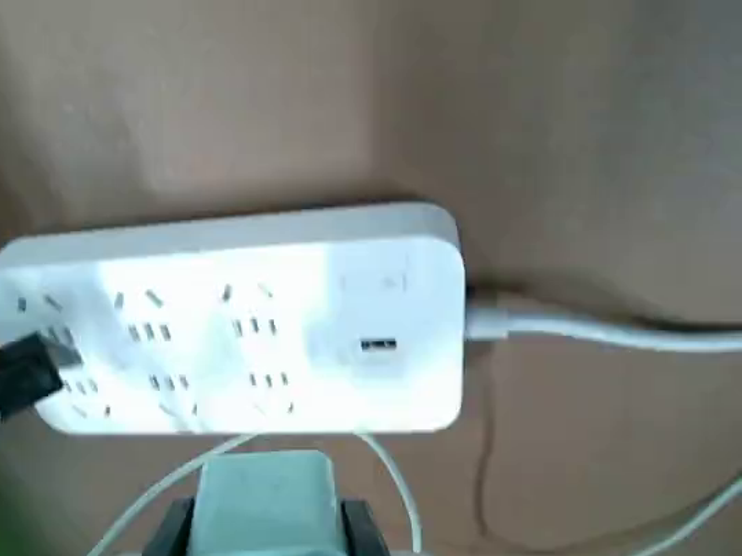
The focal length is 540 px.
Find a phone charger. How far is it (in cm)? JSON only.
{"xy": [263, 544], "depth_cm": 12.9}
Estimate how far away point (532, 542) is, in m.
0.301
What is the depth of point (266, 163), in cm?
18.5
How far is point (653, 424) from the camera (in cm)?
23.9
